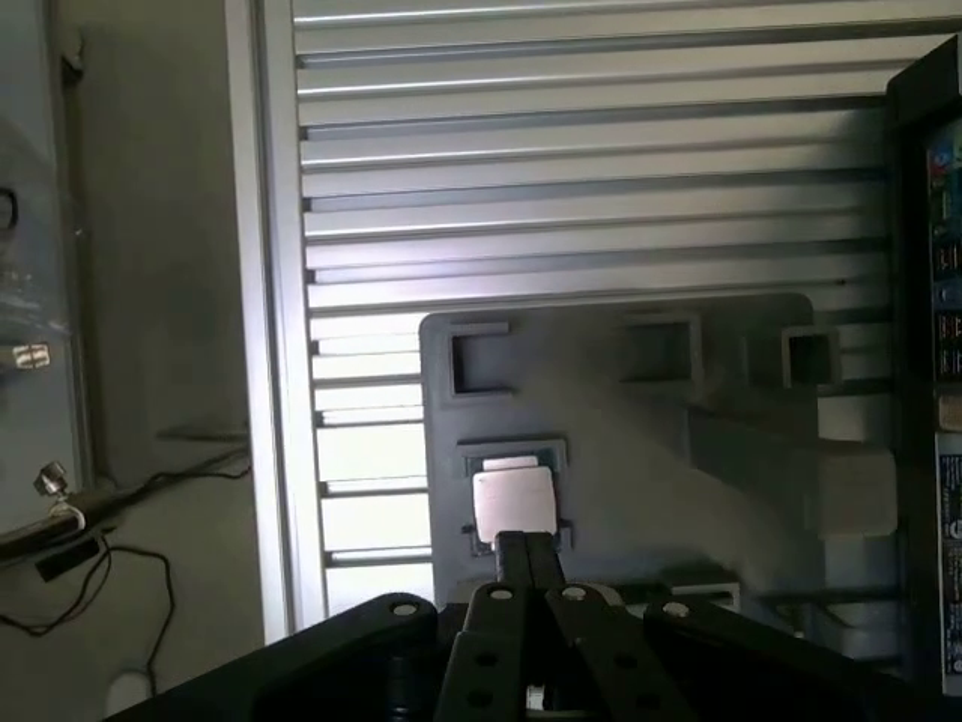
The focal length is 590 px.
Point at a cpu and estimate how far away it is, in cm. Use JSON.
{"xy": [511, 497], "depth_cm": 30.9}
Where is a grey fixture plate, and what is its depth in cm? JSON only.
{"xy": [648, 438], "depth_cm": 32.3}
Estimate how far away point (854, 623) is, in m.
0.331
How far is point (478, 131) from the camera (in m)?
0.328
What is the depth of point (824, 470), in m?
0.184
